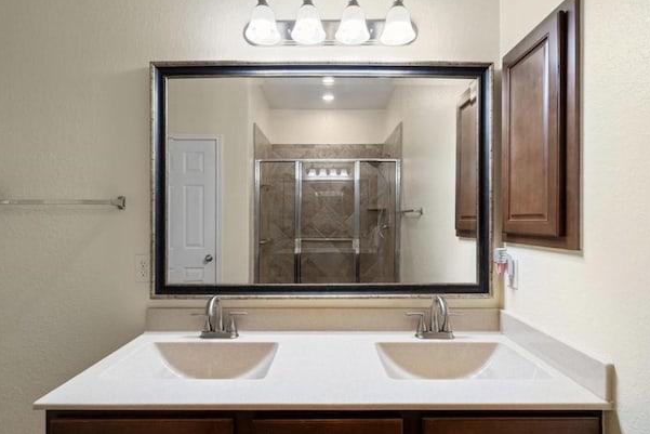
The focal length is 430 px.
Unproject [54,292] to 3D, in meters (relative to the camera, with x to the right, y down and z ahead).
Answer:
(-1.02, 0.29, 1.63)

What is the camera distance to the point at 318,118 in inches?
63.8

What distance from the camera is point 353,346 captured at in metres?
1.42

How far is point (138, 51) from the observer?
1630 mm

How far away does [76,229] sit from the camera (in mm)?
1621

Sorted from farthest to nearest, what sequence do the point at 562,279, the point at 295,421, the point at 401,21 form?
1. the point at 401,21
2. the point at 562,279
3. the point at 295,421

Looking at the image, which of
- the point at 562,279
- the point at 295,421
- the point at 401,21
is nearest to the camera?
the point at 295,421

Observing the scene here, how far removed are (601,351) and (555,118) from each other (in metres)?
0.62

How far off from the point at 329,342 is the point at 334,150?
692 millimetres

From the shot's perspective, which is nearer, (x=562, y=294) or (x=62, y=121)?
(x=562, y=294)

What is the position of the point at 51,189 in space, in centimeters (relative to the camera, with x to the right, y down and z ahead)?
(-103, -10, 162)

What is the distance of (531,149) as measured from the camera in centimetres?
132

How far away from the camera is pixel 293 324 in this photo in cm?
161

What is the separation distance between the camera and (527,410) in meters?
1.00

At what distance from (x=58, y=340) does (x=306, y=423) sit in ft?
3.77

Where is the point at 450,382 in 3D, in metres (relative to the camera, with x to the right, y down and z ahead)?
(0.33, 0.43, 1.11)

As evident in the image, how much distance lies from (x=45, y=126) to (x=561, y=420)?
6.24 ft

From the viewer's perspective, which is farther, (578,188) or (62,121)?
(62,121)

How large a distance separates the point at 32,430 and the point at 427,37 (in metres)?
2.11

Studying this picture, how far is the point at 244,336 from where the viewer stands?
155 cm

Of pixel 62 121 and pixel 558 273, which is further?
pixel 62 121

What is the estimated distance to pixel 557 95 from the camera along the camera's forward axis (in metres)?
1.18

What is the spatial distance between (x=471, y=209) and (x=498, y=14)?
74 centimetres
